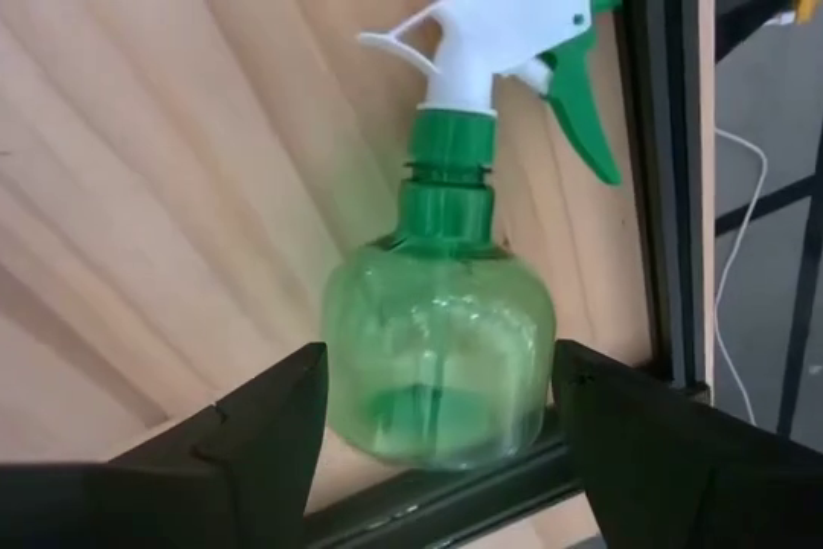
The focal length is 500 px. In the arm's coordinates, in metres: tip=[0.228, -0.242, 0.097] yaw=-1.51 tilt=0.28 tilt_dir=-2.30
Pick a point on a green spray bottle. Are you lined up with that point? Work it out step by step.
Green spray bottle: pixel (444, 343)
Where the gripper would land: (370, 185)
Offset right in the image ≈ 0.012 m
Offset up in the image ≈ -0.029 m
Image right, in the arm's axes = (cos(yaw), sin(yaw)) = (cos(-1.51), sin(-1.51)) = (0.061, -0.998)
Image up, in the arm's axes = (-sin(yaw), cos(yaw)) = (0.998, 0.061)
Move = offset right · image right + offset up · image up = 0.012 · (0.061, -0.998) + (-0.029) · (0.998, 0.061) = (-0.028, -0.014) m
Goal = tip + move = (0.228, -0.242) + (-0.028, -0.014) = (0.200, -0.256) m
Length of the move = √((-0.028)² + (-0.014)²) = 0.031 m
Lined up (within 0.02 m)? 0.031 ≥ 0.02, so no
